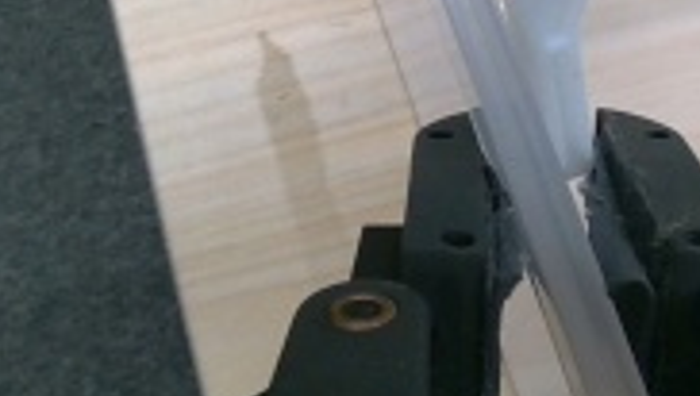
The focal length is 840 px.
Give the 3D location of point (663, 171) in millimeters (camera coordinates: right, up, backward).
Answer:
(35, 3, -90)

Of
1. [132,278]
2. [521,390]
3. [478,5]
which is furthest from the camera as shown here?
[132,278]

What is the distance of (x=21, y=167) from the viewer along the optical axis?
84.8cm

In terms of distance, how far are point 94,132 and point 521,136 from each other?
81.0 cm

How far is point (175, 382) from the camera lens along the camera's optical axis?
797 millimetres

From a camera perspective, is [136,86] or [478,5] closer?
[478,5]

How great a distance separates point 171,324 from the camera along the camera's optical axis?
2.648ft

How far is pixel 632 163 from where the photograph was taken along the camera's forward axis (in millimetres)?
92

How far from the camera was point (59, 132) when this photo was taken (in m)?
0.853

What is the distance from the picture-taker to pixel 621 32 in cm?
18.3

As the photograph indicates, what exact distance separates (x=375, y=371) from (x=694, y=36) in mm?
146

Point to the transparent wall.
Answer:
(501, 124)

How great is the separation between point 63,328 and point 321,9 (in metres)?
0.694

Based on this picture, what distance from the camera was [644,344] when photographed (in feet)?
0.267

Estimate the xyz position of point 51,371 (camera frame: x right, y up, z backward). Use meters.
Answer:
(-0.263, -0.154, -0.809)

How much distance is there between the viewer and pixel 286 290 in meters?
0.178

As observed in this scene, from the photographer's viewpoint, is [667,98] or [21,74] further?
[21,74]
